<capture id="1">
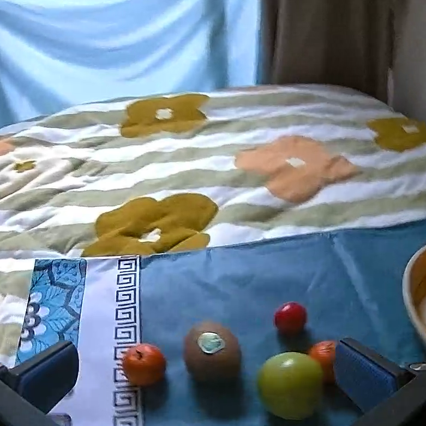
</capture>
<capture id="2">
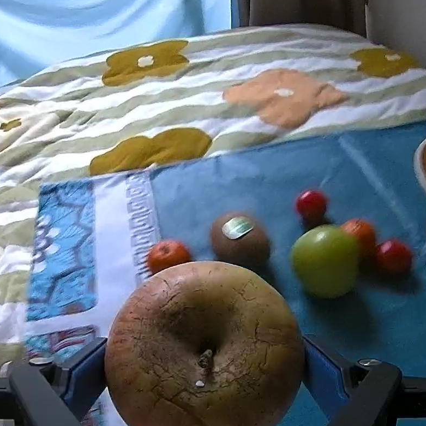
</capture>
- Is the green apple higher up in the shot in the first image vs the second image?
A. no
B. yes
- A
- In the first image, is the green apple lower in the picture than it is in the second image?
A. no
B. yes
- B
